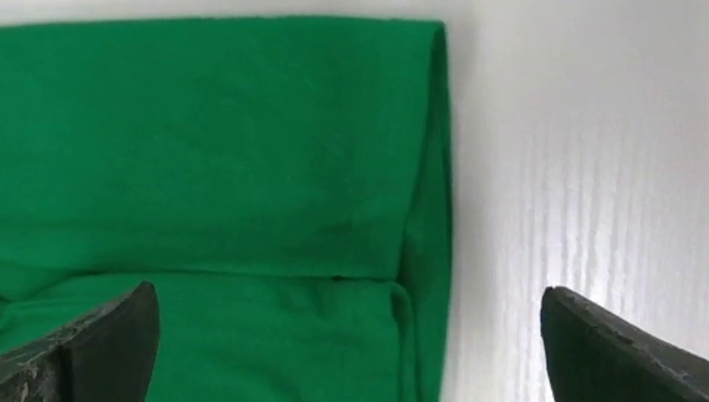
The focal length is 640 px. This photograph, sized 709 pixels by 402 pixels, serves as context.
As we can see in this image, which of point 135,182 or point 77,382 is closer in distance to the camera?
point 77,382

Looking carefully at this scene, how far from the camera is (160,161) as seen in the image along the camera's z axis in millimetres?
256

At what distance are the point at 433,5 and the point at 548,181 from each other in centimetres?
7.9

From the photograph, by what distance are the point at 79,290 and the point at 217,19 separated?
4.78 inches

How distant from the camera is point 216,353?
0.254m

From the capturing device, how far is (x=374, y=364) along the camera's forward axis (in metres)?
0.244

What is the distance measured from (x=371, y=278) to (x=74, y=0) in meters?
0.163

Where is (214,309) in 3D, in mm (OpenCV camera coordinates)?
(-55, 43, 254)

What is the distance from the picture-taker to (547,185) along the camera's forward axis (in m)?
0.239

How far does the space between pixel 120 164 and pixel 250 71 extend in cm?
6.5

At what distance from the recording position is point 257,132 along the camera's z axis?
251 millimetres

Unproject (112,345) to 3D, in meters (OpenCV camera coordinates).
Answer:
(-0.045, 0.027, 0.119)

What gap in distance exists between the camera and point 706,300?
0.233 m

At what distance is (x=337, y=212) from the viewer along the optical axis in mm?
247

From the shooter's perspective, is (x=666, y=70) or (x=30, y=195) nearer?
(x=666, y=70)

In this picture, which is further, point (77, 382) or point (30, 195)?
point (30, 195)

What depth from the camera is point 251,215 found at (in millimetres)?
252

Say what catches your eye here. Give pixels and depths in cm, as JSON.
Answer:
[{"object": "green t-shirt", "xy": [108, 148], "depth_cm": 25.8}]
